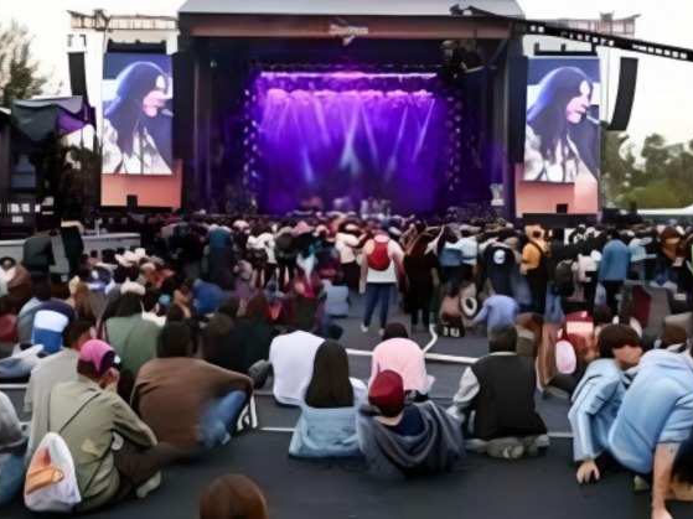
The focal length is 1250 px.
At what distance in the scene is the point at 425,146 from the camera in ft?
116

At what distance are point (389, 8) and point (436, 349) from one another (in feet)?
69.3

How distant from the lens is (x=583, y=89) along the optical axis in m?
33.0

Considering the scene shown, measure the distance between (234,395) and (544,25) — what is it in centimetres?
1568

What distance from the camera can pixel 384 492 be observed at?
7.26m

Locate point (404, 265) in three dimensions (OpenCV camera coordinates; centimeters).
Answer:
(71, 8, 1535)

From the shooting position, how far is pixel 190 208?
112 ft

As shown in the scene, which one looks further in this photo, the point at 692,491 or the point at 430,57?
the point at 430,57

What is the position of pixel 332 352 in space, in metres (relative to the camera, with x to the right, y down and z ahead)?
(-0.09, 0.60, 8.12)

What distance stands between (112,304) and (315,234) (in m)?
9.25

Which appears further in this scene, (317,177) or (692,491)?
(317,177)

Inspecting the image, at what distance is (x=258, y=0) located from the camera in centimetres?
3404

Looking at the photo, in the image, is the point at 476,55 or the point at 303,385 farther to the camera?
the point at 476,55

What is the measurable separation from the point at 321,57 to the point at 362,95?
1.60 metres

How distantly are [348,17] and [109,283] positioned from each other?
68.6 ft

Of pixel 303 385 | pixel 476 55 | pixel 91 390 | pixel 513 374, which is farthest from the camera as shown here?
pixel 476 55

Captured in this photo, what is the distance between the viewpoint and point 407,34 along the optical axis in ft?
109

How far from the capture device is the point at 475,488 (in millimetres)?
7316

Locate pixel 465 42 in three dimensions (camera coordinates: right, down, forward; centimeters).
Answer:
(318, -579, 3347)

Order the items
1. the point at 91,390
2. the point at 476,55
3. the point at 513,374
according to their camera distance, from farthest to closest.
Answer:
the point at 476,55 > the point at 513,374 > the point at 91,390

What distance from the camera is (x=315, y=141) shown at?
35556 millimetres

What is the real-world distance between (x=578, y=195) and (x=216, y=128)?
10203 mm

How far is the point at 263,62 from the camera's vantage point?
115ft
